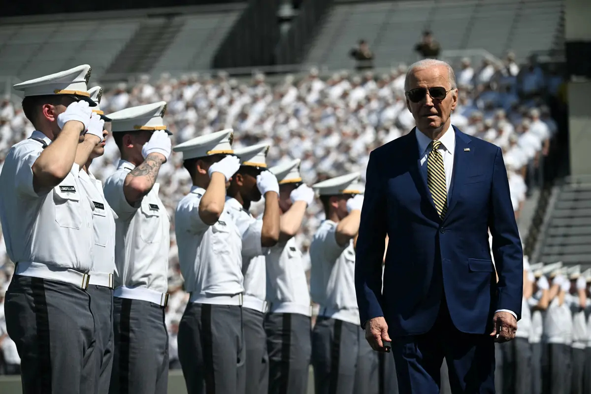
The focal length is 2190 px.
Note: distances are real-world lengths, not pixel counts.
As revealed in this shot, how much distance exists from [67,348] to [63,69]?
56.0m

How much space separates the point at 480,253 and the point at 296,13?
5928cm

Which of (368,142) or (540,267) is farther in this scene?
(368,142)

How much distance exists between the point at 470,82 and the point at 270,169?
28513 mm

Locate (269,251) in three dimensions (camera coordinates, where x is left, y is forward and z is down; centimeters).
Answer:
(19, 1594, 40)

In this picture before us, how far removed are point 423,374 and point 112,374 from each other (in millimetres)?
3241

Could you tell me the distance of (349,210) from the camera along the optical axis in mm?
17141

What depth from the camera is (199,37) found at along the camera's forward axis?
224 feet

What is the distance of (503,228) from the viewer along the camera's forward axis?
8.79 metres

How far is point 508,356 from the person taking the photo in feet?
80.6

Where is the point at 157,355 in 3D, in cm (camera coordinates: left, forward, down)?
(73, 1161, 84)

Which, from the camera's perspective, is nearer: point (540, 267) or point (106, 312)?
point (106, 312)

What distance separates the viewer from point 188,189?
41.6m

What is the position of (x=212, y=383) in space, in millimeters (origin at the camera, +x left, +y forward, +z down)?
(473, 12500, 1066)

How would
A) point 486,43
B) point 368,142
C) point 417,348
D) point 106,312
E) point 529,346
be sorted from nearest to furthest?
1. point 417,348
2. point 106,312
3. point 529,346
4. point 368,142
5. point 486,43

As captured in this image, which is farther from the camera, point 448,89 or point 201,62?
point 201,62

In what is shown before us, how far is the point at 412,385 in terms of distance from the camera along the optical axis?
28.0 feet

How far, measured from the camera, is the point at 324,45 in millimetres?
64000

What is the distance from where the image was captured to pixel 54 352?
9344 mm

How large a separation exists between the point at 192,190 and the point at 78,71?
3.09 meters

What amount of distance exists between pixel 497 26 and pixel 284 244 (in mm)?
45668

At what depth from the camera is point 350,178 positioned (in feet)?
57.2

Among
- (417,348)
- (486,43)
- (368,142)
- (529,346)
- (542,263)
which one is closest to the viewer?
(417,348)
